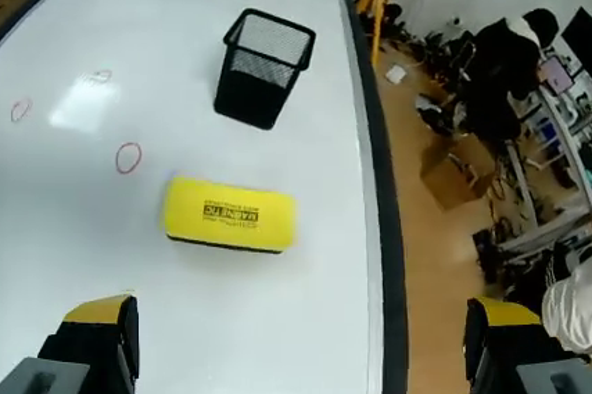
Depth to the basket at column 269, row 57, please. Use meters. 0.235m
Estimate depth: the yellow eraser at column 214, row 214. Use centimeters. 22.8cm
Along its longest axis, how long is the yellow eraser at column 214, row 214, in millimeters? 110mm
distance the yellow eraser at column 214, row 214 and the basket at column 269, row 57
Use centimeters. 13.9cm
